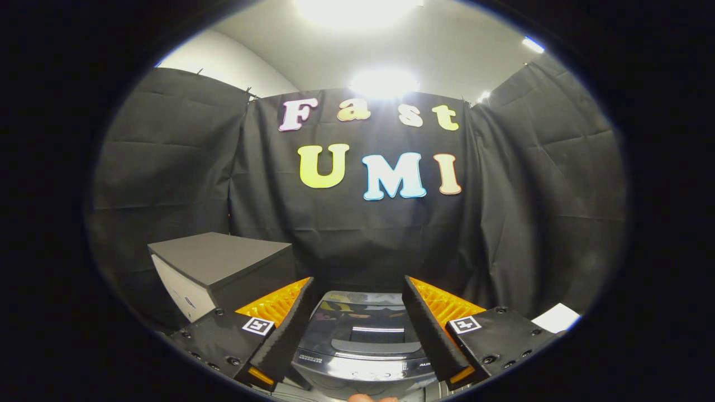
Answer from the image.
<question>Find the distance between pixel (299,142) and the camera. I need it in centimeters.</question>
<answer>109.1 cm</answer>
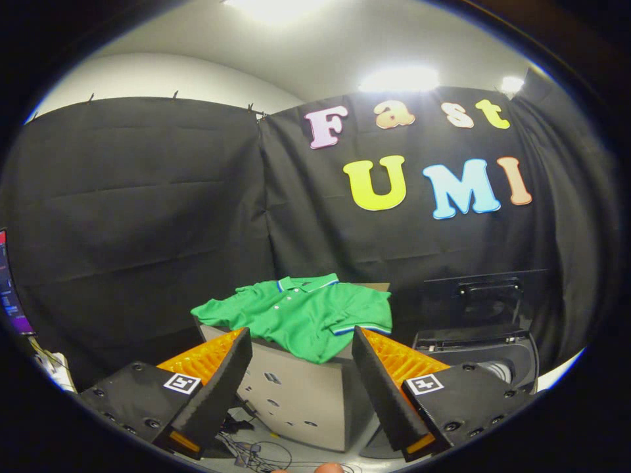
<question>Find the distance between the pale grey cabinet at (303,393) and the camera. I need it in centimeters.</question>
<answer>30.4 cm</answer>
